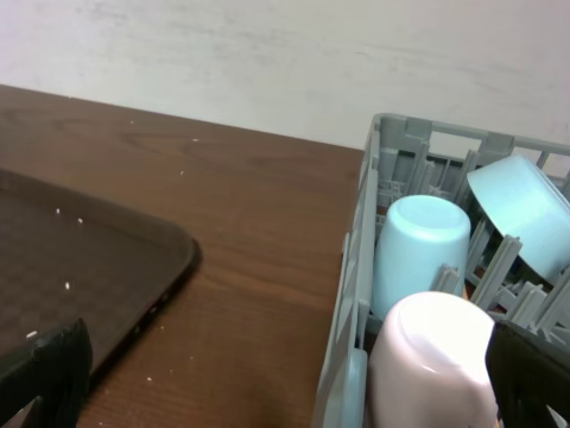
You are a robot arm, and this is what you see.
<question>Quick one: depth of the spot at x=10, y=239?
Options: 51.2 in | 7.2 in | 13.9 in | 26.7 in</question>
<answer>13.9 in</answer>
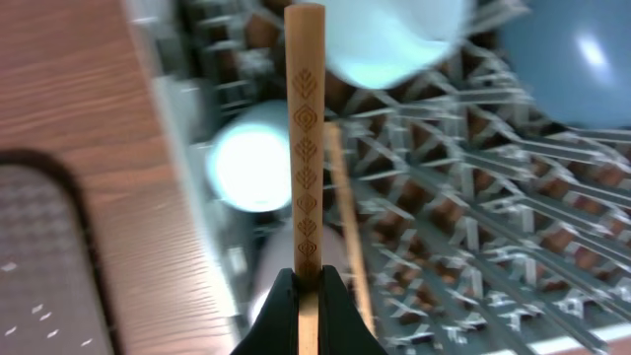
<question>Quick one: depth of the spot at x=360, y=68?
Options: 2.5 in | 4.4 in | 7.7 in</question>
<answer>7.7 in</answer>
